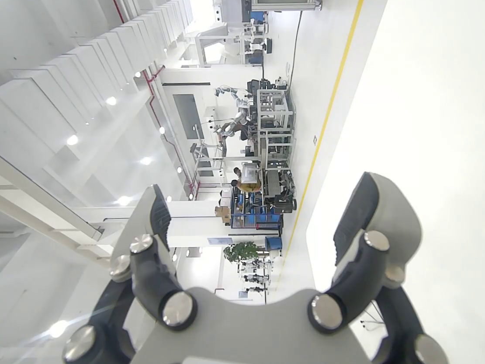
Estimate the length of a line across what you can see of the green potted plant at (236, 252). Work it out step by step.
True size: about 106.7 cm
Edges: (224, 255), (256, 248)
Apparent size = sqrt((256 - 224)^2 + (255 - 248)^2) = 33 px
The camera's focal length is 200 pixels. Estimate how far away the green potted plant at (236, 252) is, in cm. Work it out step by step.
Distance = focal length * true size / apparent size = 200 * 106.7 / 33 = 646.7 cm
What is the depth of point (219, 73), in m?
6.493
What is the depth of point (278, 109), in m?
4.381
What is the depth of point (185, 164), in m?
7.414
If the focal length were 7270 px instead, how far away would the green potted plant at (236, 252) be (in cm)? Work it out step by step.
Distance = focal length * true size / apparent size = 7270 * 106.7 / 33 = 23506.3 cm
